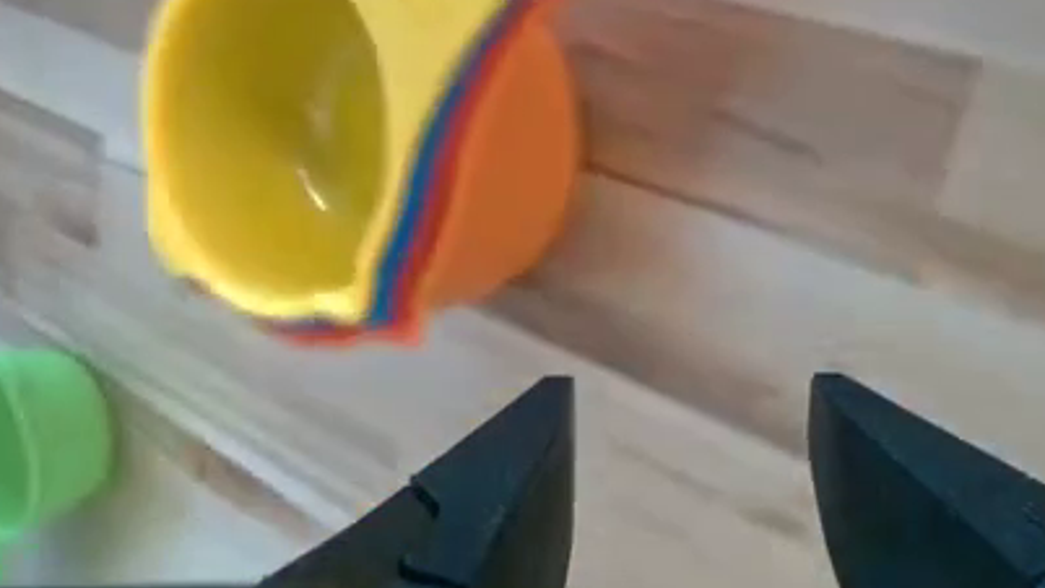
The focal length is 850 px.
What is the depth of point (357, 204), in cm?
19.1
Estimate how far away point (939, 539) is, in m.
0.072
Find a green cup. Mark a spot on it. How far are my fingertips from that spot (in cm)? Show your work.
Where the fingertips would meet: at (705, 410), depth ≈ 10.9 cm
Green cup: at (24, 409), depth ≈ 27.8 cm
Forward = object depth - fingertip depth = 27.8 - 10.9 = 16.9 cm
Right of the fingertips ≈ -21.0 cm
Down from the fingertips ≈ 2.9 cm
Straight-line distance = sqrt(forward^2 + right^2 + down^2) = sqrt(16.9^2 + (-21.0)^2 + 2.9^2) = 27.1 cm
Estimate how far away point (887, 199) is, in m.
0.166
